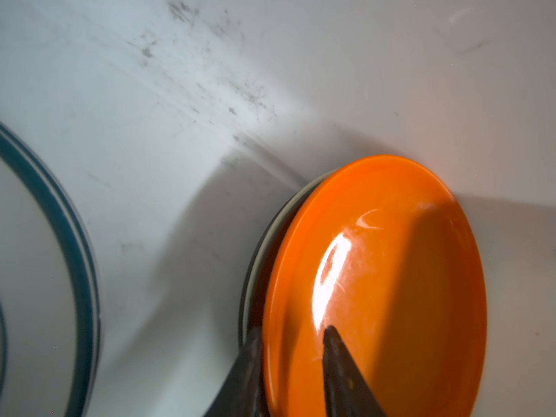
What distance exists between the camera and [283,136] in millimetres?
142

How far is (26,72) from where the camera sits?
10.2 centimetres

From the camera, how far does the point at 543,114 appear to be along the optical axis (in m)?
0.082

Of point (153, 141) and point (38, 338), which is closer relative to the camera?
point (38, 338)

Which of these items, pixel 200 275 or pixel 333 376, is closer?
pixel 333 376

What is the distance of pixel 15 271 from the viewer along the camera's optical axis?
0.083 metres

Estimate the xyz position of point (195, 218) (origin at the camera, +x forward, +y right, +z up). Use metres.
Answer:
(0.122, -0.041, -0.004)

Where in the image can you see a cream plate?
[260,253]

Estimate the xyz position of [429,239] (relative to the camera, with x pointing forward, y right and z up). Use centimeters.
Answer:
(13.2, 8.9, -1.7)

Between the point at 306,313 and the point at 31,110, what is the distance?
0.139m

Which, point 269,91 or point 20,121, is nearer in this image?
point 20,121

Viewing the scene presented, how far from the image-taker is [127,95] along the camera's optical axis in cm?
11.5

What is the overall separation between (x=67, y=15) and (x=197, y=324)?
145 millimetres

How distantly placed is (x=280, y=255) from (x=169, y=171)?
7.4 centimetres

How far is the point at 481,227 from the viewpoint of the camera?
146 millimetres

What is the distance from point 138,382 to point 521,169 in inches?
7.86

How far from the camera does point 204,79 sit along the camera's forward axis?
12.8 centimetres

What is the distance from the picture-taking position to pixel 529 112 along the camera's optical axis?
3.30 inches
